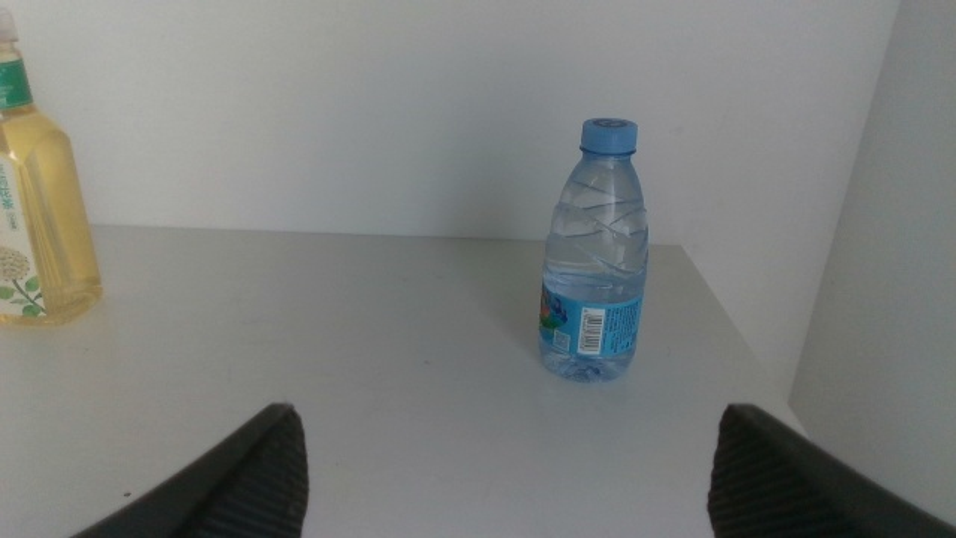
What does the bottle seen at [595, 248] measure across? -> 0.063 m.
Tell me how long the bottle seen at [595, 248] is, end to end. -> 0.167 m.
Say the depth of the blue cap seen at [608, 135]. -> 0.384 m.
